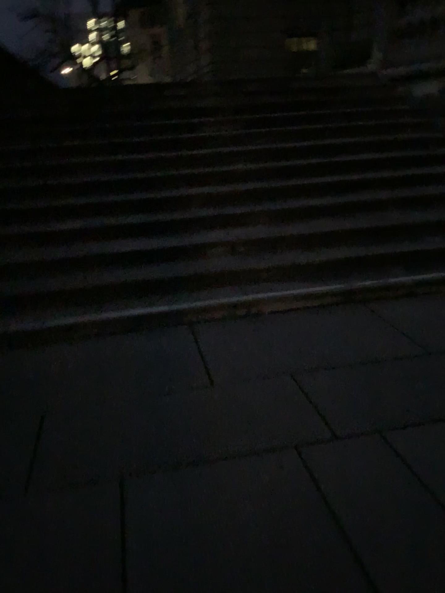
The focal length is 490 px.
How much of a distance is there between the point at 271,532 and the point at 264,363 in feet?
4.01

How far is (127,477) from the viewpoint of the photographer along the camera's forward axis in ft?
6.38

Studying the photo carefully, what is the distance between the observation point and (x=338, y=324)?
3342 millimetres

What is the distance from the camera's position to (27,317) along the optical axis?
11.0 feet

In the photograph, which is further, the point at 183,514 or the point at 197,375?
the point at 197,375

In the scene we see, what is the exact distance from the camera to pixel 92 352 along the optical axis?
3.04 m

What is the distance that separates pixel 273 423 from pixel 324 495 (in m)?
0.48

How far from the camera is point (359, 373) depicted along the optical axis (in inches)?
106

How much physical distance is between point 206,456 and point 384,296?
87.7 inches

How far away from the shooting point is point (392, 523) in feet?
5.57

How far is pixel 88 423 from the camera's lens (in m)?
2.29

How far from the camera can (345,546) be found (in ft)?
5.30

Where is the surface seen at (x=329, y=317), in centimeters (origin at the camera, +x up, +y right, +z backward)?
(-19, 76, -347)

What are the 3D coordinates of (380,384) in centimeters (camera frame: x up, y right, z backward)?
(-49, 83, -256)

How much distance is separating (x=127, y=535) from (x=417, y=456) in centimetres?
119

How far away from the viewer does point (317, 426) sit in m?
2.23

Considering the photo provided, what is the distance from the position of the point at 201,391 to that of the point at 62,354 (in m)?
1.00

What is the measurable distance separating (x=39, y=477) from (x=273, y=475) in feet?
3.07

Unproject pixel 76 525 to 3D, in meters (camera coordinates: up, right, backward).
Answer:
(-0.83, -0.51, -1.72)
